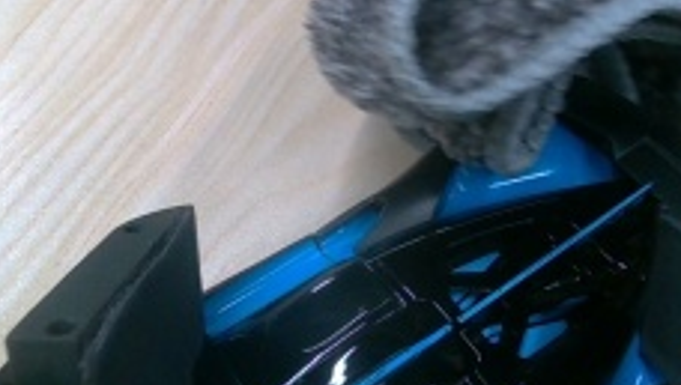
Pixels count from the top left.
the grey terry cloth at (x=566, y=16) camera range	10cm
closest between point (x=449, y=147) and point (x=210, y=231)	Point (x=449, y=147)
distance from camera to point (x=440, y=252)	10cm
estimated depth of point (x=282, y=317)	10cm
